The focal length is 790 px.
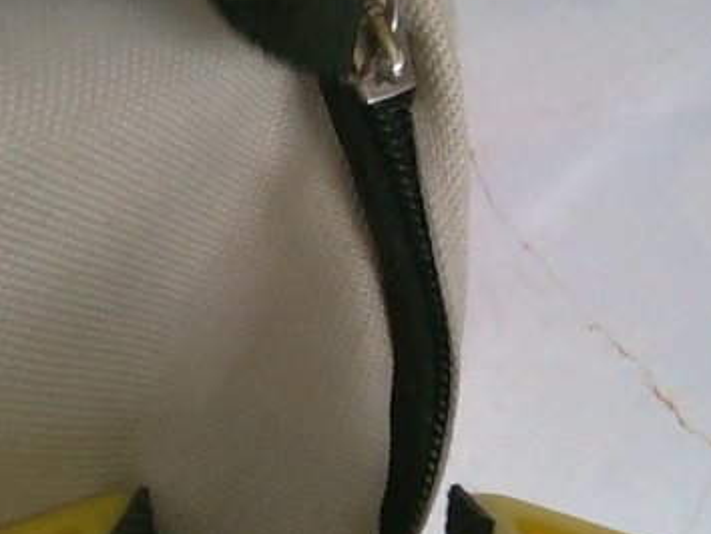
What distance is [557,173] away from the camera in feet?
0.543

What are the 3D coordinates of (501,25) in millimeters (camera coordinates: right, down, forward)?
(29, -48, 158)

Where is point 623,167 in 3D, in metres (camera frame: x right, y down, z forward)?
(0.058, -0.022, 0.175)

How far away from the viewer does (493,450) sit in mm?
159

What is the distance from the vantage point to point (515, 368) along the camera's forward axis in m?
0.161

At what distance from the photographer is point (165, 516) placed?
0.095 metres

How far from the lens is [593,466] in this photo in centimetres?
17.3

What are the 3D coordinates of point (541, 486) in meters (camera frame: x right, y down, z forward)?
(0.037, 0.044, 0.165)

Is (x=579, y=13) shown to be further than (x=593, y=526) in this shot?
Yes

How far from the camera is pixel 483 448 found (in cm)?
15.7

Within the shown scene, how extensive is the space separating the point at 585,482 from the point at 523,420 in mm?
22

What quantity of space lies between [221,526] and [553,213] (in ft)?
0.324

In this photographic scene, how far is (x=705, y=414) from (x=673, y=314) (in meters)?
0.026

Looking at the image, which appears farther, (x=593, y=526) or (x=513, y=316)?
(x=513, y=316)

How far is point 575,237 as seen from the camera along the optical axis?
0.552 ft

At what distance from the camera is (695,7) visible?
0.186m

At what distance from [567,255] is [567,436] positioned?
0.037 meters

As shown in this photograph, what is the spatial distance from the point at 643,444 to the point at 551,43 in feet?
0.293

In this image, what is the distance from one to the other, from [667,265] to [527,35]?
6.2 centimetres

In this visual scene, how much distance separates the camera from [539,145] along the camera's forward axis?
163 millimetres
